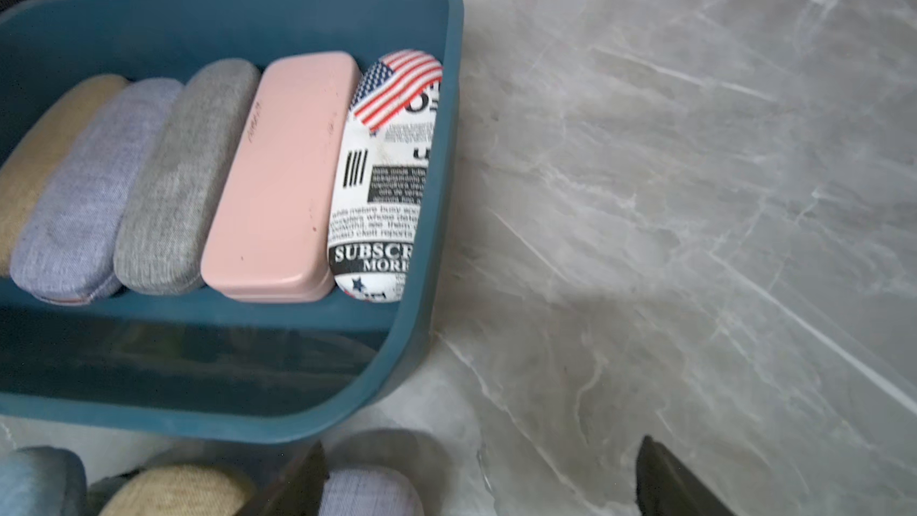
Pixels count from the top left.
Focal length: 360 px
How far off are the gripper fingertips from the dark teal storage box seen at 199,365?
19.8 centimeters
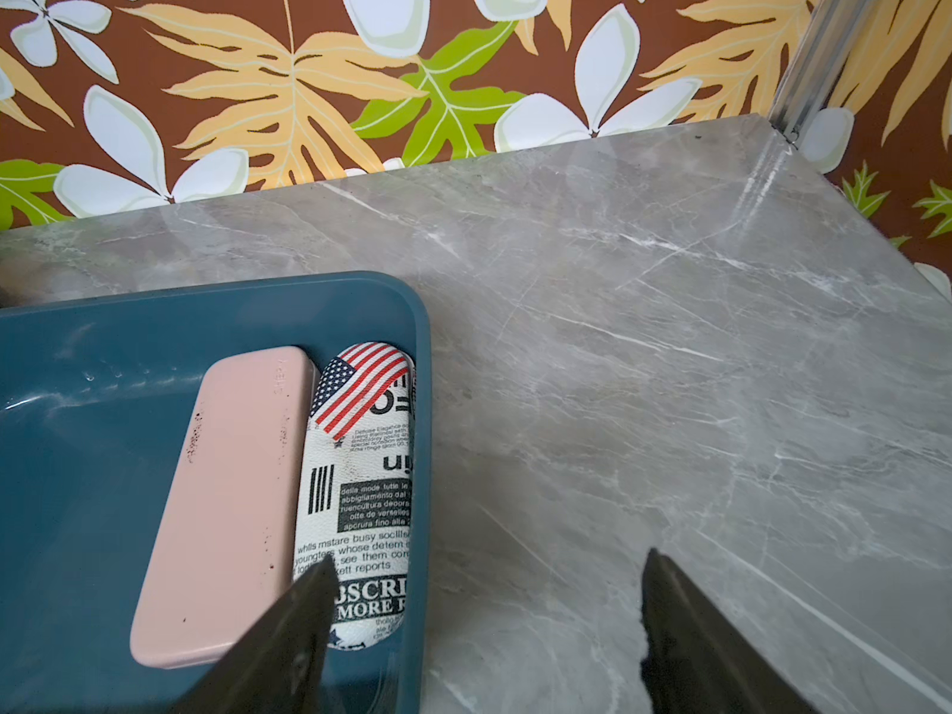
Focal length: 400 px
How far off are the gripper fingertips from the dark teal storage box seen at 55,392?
37.3 centimeters
